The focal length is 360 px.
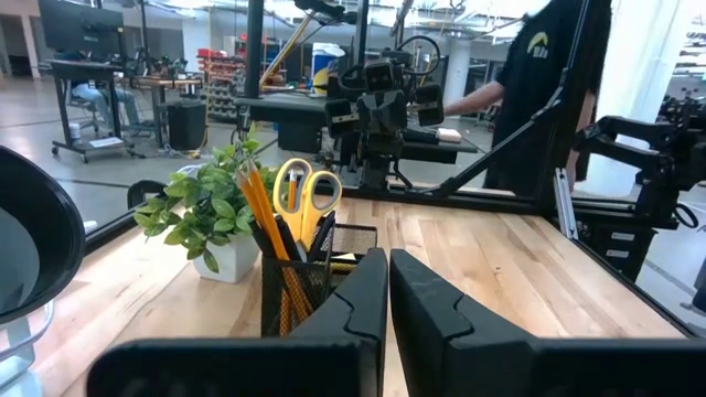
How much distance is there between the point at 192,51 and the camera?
4005 mm

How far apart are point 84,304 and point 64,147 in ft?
11.942

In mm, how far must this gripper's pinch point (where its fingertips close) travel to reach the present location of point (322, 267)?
206

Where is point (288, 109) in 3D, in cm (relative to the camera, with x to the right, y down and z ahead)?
(-20.6, -28.2, 108.5)

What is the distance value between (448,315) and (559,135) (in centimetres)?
75.9

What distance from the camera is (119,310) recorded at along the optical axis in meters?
0.371

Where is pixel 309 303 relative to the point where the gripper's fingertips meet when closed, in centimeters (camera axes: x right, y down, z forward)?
(-5.2, 7.2, 21.0)

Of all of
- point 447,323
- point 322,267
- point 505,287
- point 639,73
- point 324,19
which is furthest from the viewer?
point 639,73

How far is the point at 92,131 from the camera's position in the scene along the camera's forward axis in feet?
11.406

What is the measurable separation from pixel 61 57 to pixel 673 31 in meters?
4.993

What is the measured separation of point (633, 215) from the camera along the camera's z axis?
703mm

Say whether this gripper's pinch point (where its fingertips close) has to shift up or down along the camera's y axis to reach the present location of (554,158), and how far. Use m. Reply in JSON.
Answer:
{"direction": "up", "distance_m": 0.108}

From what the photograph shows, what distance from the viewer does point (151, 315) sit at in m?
0.366

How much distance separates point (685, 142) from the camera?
2.110 feet

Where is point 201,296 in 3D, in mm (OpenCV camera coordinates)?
(-174, 105, 400)

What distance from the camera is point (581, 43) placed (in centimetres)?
64.8

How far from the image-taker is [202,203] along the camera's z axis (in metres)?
0.369

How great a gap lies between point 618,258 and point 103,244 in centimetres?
92.6

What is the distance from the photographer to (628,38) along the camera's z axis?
2.849 metres

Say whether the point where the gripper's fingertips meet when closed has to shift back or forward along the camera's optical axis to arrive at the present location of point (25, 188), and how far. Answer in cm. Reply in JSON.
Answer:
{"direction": "forward", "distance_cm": 10.9}

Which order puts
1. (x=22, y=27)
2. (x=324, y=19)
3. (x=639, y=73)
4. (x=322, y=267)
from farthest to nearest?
(x=22, y=27)
(x=639, y=73)
(x=324, y=19)
(x=322, y=267)

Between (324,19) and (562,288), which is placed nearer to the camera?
(562,288)

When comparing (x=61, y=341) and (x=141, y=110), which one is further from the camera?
(x=141, y=110)

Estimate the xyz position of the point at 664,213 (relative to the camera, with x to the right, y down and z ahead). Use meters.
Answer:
(0.600, 0.021, 0.687)

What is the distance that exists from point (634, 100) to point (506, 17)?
1.492 metres

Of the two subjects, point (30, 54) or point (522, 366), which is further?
point (30, 54)

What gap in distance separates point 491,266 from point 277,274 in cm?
36.5
